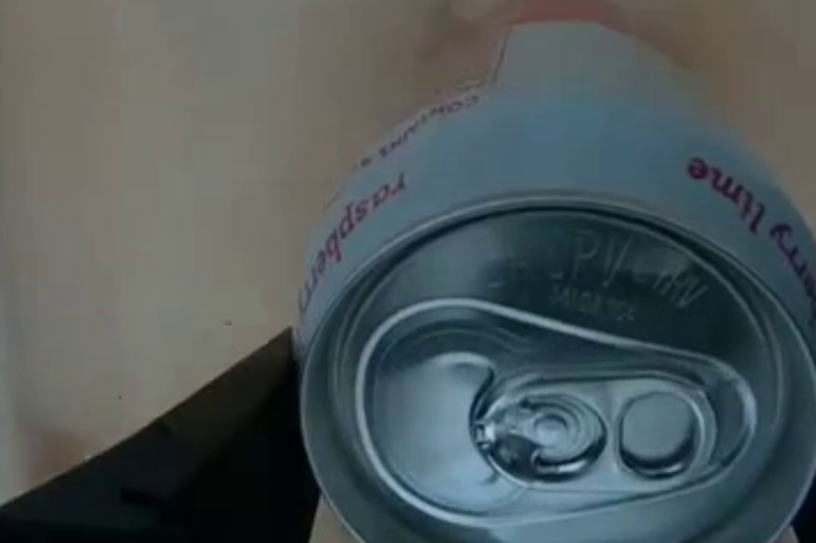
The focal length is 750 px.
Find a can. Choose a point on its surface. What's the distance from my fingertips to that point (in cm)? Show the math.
Where the fingertips would meet: at (526, 361), depth ≈ 11.0 cm
Can: at (567, 326), depth ≈ 8.0 cm
Ahead = object depth − fingertip depth = 8.0 − 11.0 = -3.0 cm
Right of the fingertips ≈ 0.2 cm
Down from the fingertips ≈ -0.9 cm
Distance = √(ahead² + right² + down²) = √((-3.0)² + 0.2² + (-0.9)²) = 3.1 cm
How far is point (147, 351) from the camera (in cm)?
23.5
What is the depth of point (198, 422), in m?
0.073
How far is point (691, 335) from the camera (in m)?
0.080
